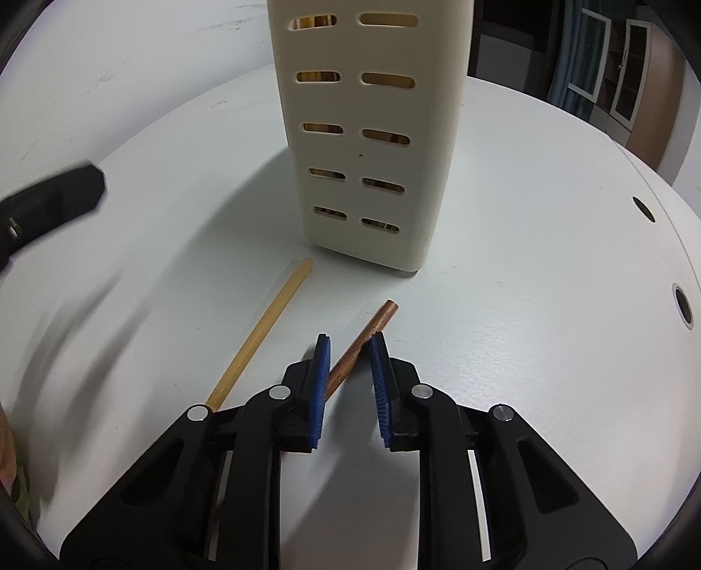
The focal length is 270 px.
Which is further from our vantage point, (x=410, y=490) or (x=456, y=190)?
(x=456, y=190)

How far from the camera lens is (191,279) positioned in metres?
0.152

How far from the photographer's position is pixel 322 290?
14.7 cm

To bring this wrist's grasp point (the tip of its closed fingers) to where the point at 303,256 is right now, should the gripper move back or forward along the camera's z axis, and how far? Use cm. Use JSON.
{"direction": "forward", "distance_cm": 3.1}

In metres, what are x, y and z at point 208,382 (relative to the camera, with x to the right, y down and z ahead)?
(-0.072, 0.054, 0.116)

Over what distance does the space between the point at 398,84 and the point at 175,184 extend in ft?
0.795

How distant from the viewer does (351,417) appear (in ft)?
0.350

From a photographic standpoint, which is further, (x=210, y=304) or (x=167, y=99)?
(x=167, y=99)

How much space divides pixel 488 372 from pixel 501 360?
0.42 inches

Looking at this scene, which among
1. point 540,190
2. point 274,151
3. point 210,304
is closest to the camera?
point 210,304

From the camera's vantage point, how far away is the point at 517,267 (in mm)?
149

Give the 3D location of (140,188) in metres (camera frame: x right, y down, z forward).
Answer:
(-0.239, -0.101, 0.226)

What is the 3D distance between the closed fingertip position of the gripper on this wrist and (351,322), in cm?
1.5

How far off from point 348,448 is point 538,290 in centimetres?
14.1

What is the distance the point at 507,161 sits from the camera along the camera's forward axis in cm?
22.6

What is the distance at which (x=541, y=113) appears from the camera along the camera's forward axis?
36.9 centimetres

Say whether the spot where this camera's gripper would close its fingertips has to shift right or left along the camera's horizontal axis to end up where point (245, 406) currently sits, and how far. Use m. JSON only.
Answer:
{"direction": "left", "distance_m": 0.033}

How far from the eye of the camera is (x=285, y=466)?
0.093 meters

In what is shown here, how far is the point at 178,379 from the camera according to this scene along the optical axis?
0.377 feet

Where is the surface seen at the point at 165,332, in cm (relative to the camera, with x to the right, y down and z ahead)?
(-10.9, 3.3, 13.0)

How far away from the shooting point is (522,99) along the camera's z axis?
1.367 feet

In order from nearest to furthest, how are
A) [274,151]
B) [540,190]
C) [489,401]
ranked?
1. [489,401]
2. [540,190]
3. [274,151]

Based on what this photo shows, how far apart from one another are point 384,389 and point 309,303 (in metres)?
0.071

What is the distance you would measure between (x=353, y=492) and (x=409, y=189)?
136mm

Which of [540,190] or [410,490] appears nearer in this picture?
[410,490]

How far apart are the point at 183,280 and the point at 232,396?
0.281 ft

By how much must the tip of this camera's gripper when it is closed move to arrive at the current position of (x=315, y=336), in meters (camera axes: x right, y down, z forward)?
(-0.018, -0.007, 0.001)
